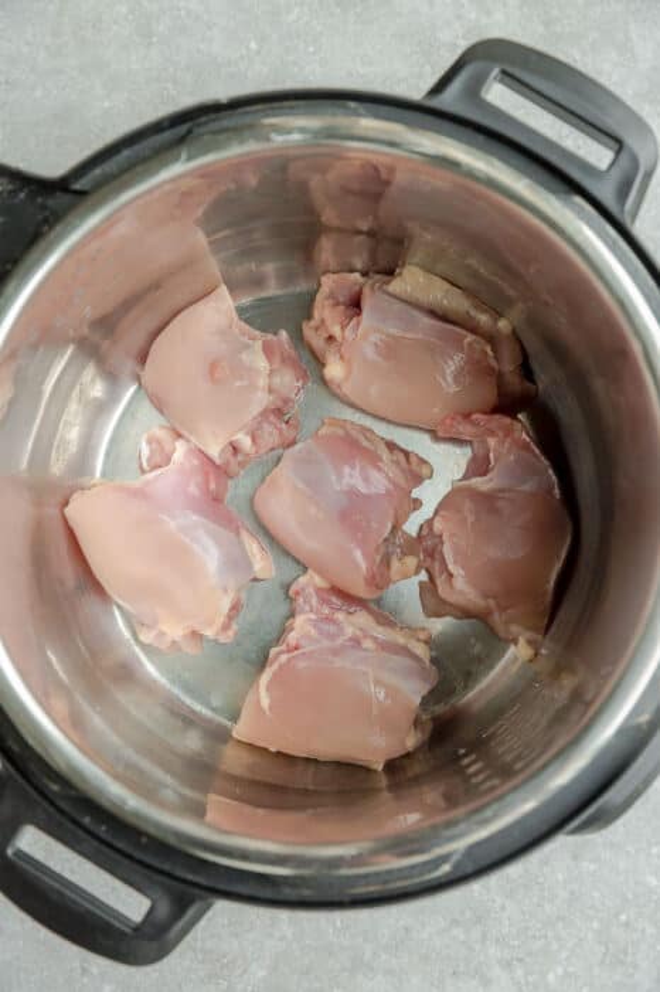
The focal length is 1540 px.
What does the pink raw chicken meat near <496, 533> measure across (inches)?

2.6

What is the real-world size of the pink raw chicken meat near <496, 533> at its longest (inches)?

3.8

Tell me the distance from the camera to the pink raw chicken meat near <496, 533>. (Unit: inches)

26.8

